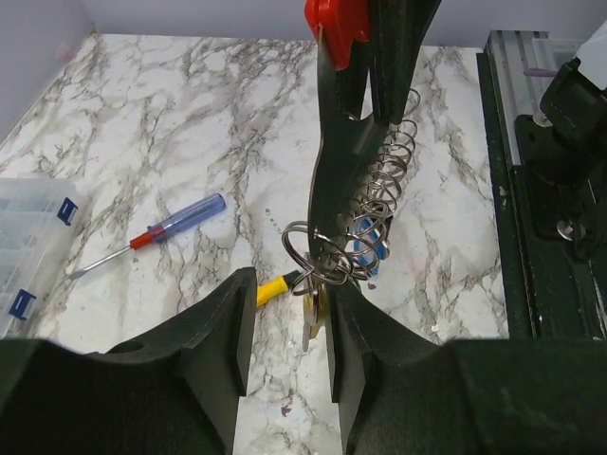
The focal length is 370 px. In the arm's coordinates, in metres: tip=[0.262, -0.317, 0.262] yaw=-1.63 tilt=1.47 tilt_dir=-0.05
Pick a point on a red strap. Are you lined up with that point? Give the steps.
Red strap: pixel (342, 19)
Going straight down, the gripper lands at: (322, 396)
Error right in the image: about 0.023 m
Error up in the image: about 0.019 m
Image right, in the arm's axes = (cos(yaw), sin(yaw)) = (cos(-1.63), sin(-1.63)) = (-0.059, -0.998)
Image up, in the arm's axes = (-sin(yaw), cos(yaw)) = (0.998, -0.059)
Move = error right * image right + error up * image up = 0.023 * (-0.059, -0.998) + 0.019 * (0.998, -0.059) = (0.018, -0.024) m
Target = tip + move = (0.262, -0.317) + (0.018, -0.024) = (0.280, -0.341) m
Length of the move = sqrt(0.018^2 + (-0.024)^2) = 0.030 m
Lined up (within 0.02 m)? 0.030 >= 0.02, so no
